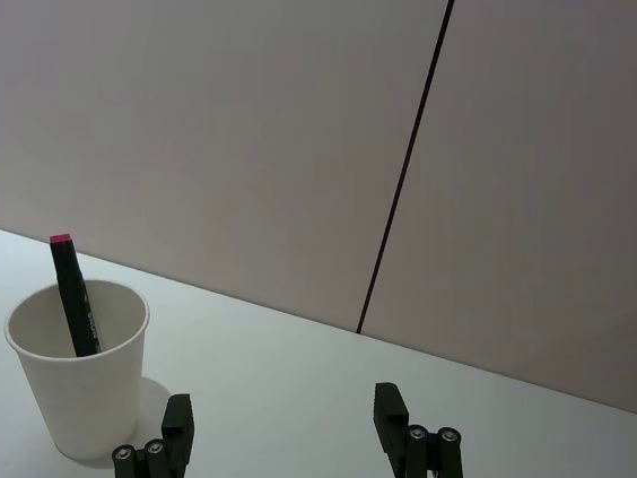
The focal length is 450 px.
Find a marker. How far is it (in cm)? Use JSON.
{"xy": [73, 294], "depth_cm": 31.3}
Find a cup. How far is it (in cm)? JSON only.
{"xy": [86, 396], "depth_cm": 28.1}
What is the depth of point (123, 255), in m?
0.551
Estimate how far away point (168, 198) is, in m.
0.491
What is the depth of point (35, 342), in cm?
30.7
